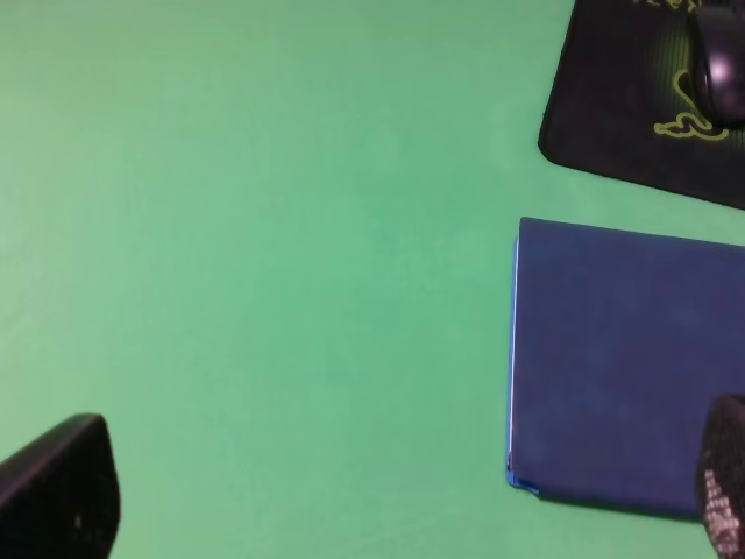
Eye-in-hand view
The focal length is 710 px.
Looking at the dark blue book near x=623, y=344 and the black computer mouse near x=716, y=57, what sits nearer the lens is the dark blue book.
